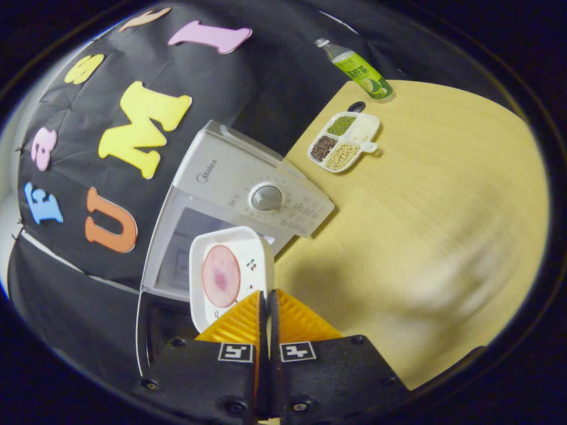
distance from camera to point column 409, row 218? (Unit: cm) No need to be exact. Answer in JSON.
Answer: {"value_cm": 20}
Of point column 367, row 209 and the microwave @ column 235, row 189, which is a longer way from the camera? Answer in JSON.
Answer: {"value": "point column 367, row 209"}
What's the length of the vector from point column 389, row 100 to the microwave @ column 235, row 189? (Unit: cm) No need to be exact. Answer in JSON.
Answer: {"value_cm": 37}
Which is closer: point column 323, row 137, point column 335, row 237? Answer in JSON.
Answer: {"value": "point column 335, row 237"}
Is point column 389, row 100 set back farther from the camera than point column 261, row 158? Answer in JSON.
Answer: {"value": true}
